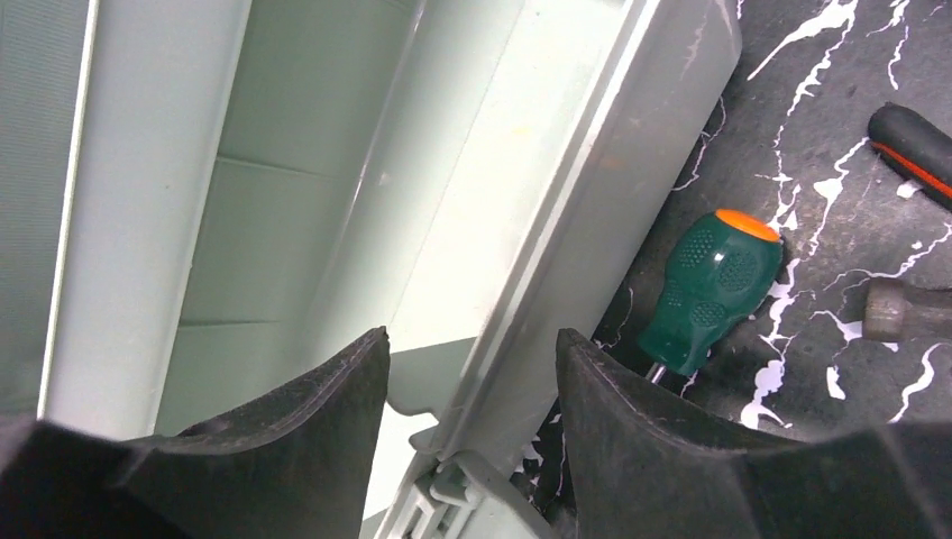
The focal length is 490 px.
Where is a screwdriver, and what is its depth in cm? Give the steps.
Position in the image: (710, 295)
Edge pixels: (660, 361), (755, 219)
Apparent span = √((755 − 660)² + (361 − 219)²) = 171 px
Real span ≈ 5.9 cm
Distance from the camera = focal length × real span ÷ apparent span = 490 × 5.9 ÷ 171 = 16.9 cm
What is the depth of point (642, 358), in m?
0.209
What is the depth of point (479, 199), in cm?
26.3
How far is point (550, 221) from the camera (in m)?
0.134
